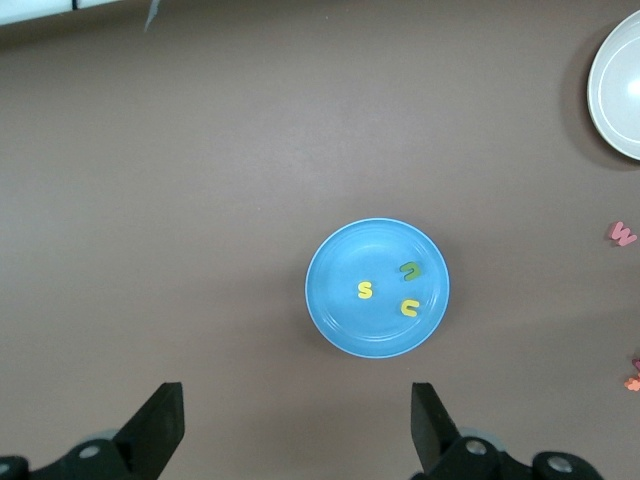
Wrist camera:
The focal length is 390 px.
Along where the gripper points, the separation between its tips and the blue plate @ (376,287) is 383 millimetres.
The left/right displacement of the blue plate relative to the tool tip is 85 millimetres to the right.
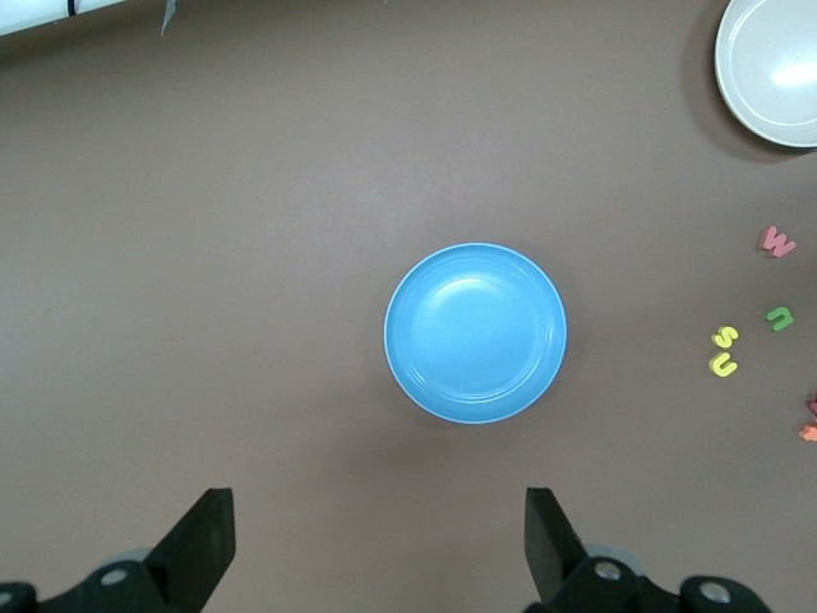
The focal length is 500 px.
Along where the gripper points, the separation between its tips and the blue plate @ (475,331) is 389 millimetres.
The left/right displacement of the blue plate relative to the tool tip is 80 millimetres to the right.
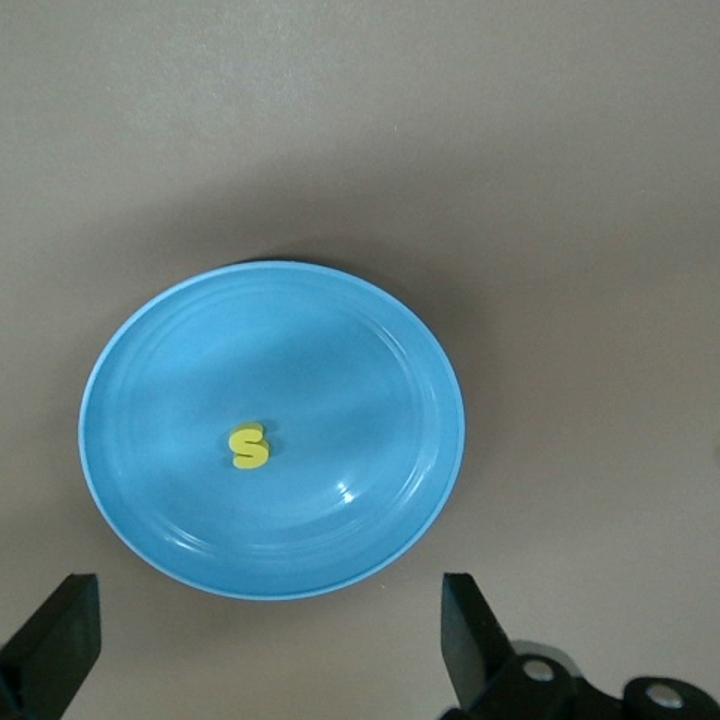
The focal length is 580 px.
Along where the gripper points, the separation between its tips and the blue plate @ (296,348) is 139 millimetres.
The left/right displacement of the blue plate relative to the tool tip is 3 millimetres to the right.
